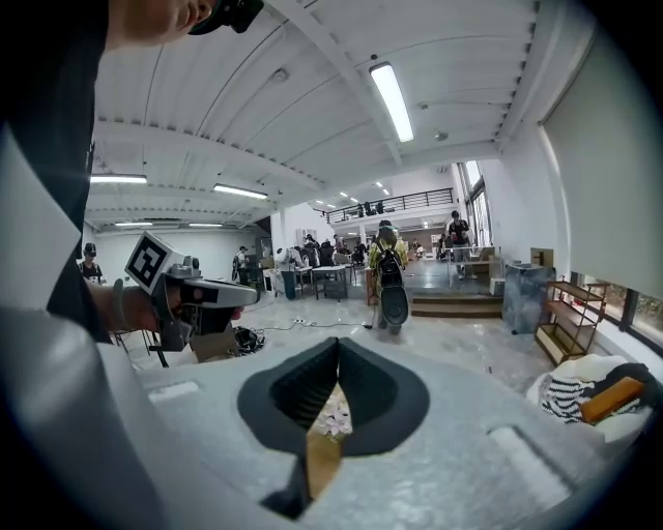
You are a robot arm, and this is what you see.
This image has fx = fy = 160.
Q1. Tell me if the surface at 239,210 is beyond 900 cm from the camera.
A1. no

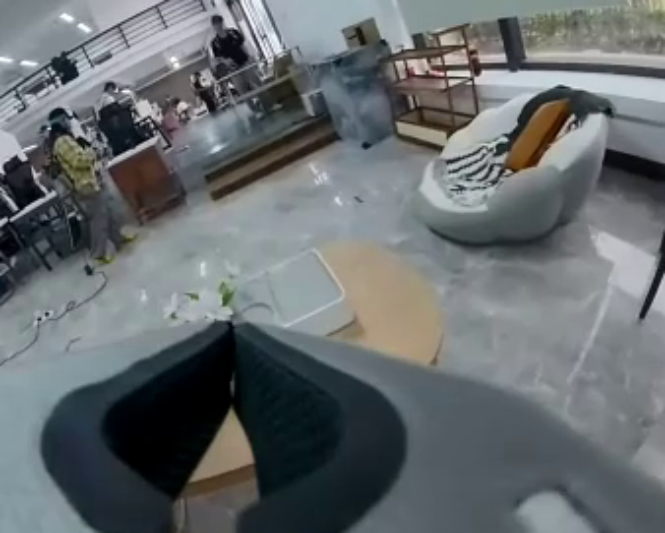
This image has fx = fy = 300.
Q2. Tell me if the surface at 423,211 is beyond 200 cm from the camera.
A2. no

